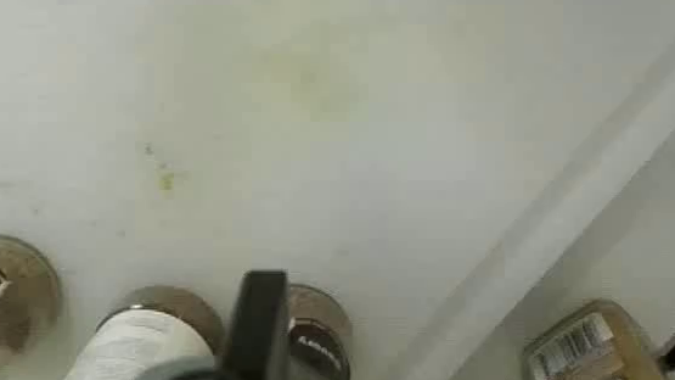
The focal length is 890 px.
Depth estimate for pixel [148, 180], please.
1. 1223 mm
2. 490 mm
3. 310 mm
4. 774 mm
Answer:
3.
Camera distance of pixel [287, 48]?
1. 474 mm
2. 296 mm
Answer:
2.
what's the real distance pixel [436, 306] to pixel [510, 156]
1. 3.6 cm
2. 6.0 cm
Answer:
2.
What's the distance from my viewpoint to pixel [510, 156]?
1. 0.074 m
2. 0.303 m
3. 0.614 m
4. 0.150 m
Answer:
2.
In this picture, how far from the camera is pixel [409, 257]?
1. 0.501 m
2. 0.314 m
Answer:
2.
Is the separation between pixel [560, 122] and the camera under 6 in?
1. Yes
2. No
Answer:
2.
